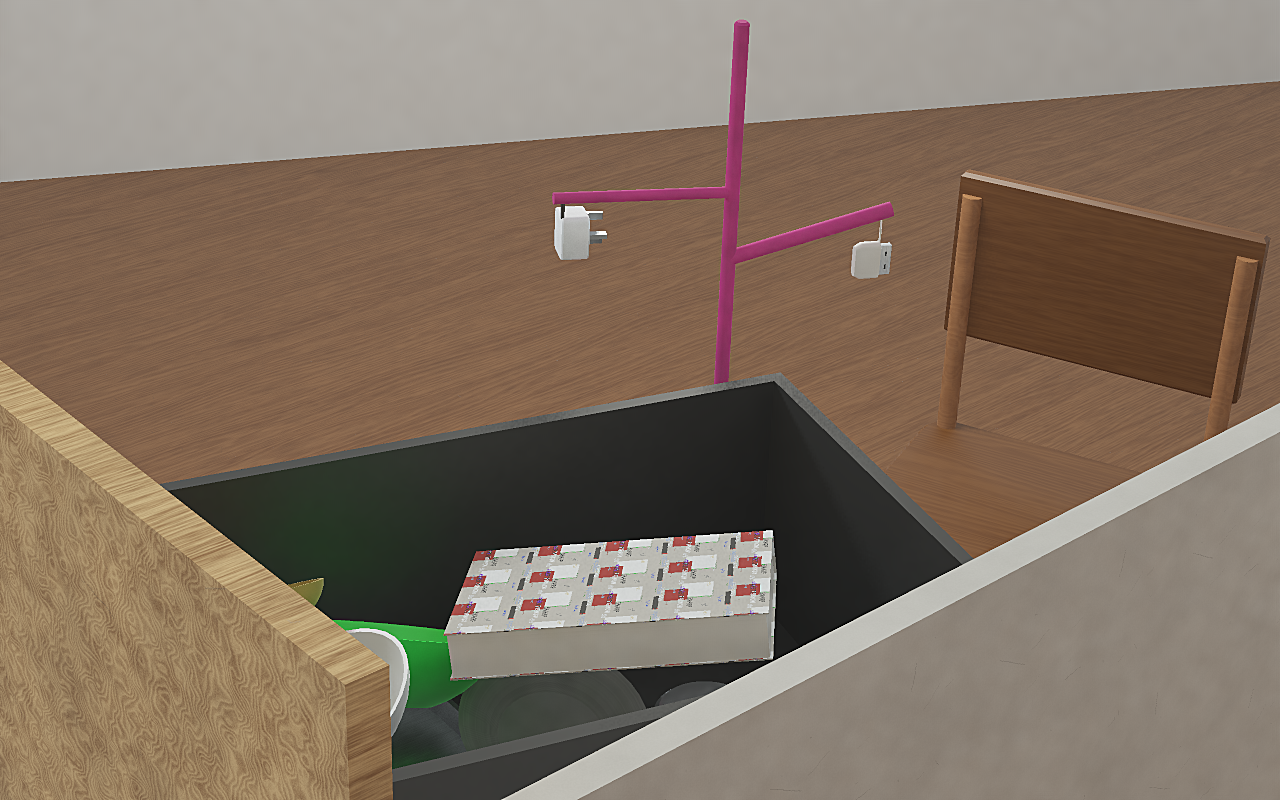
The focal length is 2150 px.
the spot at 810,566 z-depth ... 1.8 m
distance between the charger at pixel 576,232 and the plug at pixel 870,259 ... 0.3 m
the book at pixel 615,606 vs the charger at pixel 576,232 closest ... The book
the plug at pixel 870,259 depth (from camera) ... 1.9 m
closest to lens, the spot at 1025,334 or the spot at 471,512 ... The spot at 471,512
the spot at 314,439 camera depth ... 4.0 m
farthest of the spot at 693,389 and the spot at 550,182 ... The spot at 550,182
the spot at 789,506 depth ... 1.8 m
